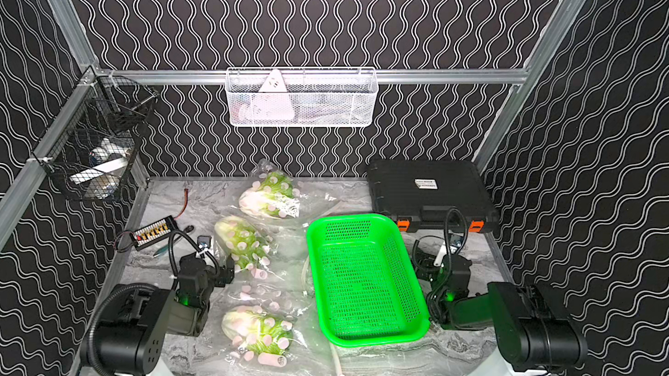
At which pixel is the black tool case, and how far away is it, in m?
(421, 195), 1.101 m
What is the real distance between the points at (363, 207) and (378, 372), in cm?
52.3
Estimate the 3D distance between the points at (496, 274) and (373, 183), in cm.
44.7
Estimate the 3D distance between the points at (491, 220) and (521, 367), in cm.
63.5
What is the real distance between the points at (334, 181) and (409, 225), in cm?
32.6
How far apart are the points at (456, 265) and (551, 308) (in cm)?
24.9
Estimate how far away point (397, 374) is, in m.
0.82
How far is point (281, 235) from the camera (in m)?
1.07
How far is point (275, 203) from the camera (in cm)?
107.5
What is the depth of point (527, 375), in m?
0.52
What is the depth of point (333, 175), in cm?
126.7
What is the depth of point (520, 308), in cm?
50.8
